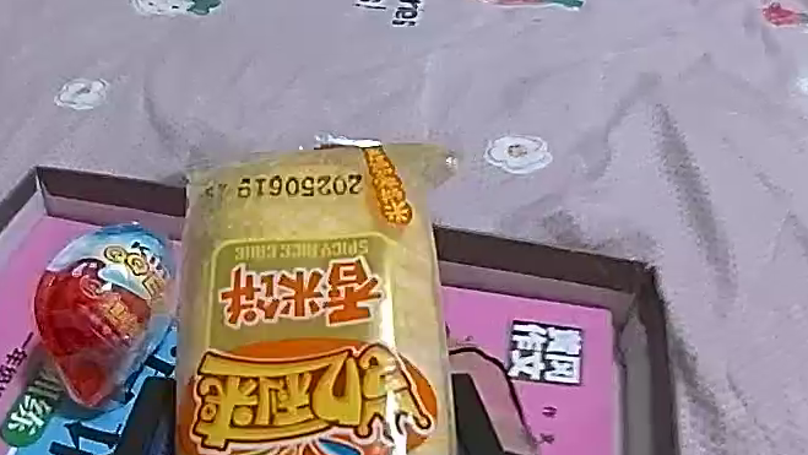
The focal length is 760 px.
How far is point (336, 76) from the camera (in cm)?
47.4
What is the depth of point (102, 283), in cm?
27.5
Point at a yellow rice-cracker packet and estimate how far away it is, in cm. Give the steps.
Location: (315, 416)
Endpoints: (177, 407), (451, 401)
Span in pixels = √((451 - 177)² + (407 - 401)²) = 274 px
True span ≈ 3.7 cm
Distance from the camera = focal length × true span / span in pixels = 760 × 3.7 / 274 = 10.3 cm
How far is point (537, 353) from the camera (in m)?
0.30
